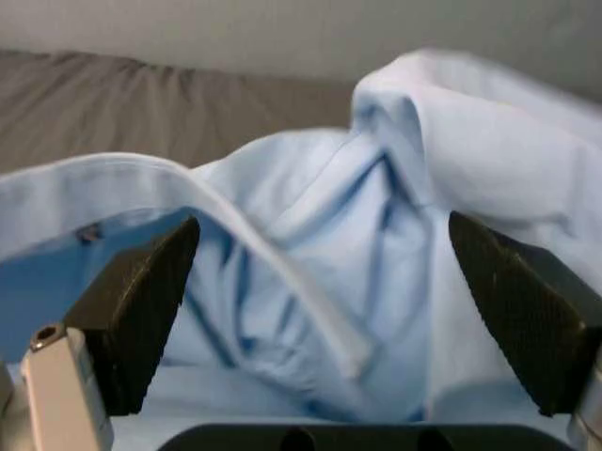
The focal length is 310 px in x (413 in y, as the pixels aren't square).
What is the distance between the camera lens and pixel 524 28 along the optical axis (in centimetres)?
33.3

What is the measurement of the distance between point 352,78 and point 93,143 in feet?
1.342

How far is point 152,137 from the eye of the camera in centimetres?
46.8

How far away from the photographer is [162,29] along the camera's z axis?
0.533 meters

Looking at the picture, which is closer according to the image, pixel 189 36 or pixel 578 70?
pixel 578 70

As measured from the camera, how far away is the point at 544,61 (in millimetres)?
345

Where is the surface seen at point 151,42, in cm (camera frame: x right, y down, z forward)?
(-27.1, -25.7, 56.1)

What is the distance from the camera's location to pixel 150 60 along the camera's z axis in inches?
23.36

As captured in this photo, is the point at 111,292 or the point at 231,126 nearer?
the point at 111,292

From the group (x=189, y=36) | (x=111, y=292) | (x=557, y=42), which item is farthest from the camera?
(x=189, y=36)

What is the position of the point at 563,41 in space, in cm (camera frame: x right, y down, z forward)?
(28.8, -15.1, 32.6)

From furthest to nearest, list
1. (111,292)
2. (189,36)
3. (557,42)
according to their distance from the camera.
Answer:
1. (189,36)
2. (557,42)
3. (111,292)

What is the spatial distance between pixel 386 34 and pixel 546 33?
0.565ft

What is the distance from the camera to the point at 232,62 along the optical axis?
0.526 m

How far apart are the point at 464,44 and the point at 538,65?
3.27 inches

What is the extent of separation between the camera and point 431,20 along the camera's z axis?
1.197 ft

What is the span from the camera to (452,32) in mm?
363

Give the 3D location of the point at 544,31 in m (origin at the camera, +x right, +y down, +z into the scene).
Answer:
(0.267, -0.160, 0.328)

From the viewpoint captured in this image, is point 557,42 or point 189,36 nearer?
point 557,42

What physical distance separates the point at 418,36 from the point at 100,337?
1.380 feet

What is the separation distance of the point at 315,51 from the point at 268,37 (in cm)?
7.6

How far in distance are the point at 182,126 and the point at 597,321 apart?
0.487 meters

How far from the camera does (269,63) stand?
498 mm
